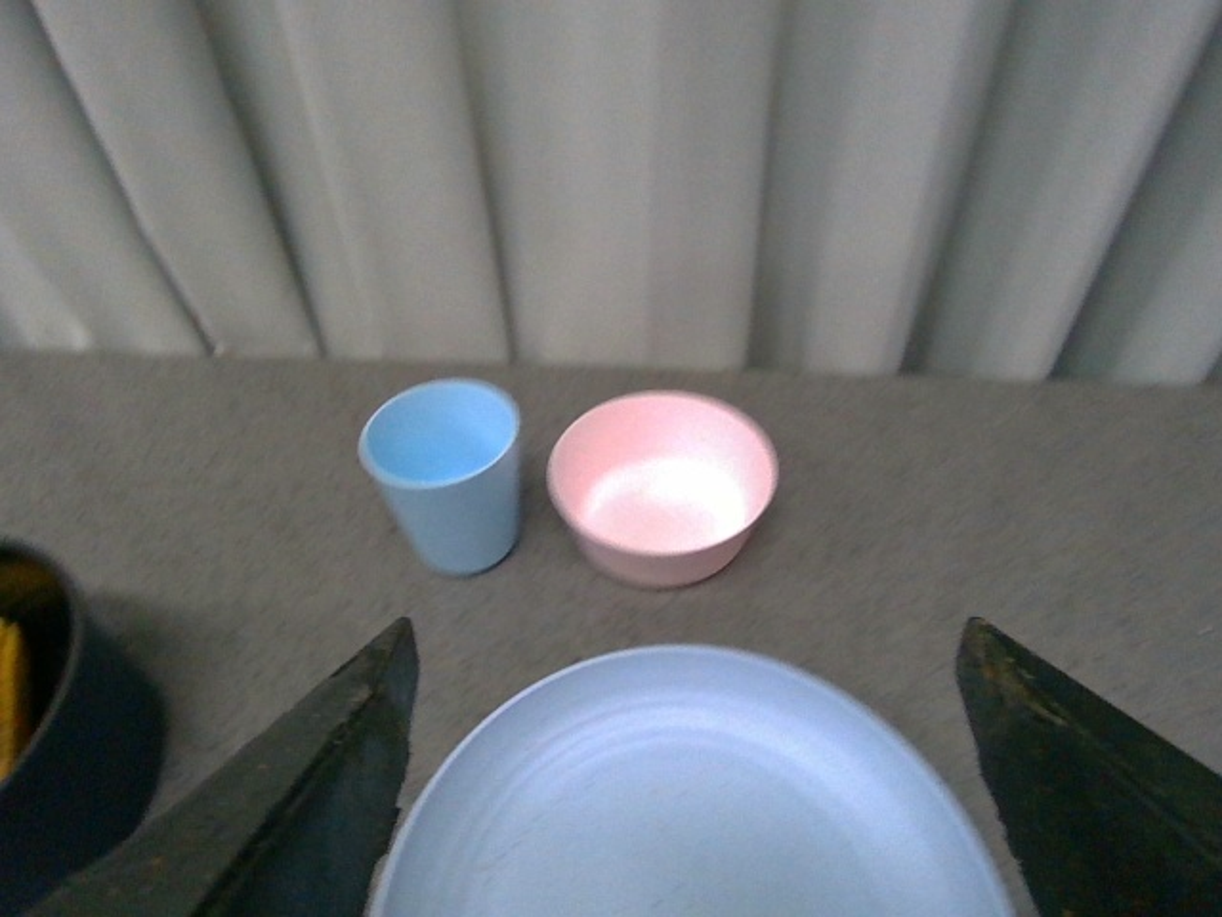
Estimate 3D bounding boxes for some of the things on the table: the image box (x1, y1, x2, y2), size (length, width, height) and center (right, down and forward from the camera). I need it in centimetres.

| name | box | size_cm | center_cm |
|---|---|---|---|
| blue cup | [359, 378, 519, 575] | [8.0, 7.7, 8.6] | [-8.2, 1.7, 40.7] |
| pink bowl | [548, 392, 777, 588] | [11.9, 11.8, 4.5] | [2.8, 2.1, 42.6] |

